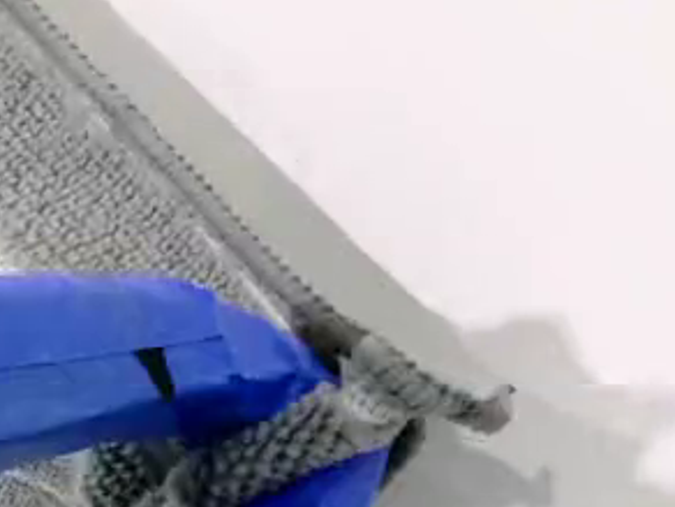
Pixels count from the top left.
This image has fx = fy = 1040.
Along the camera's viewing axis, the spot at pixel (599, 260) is 16.1 centimetres out.
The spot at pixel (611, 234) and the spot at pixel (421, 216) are 3.2 centimetres apart.
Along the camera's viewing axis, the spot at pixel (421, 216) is 17.4 centimetres out.
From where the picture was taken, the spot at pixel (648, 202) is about 15.6 centimetres away.
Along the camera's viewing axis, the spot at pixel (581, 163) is 16.0 centimetres out.
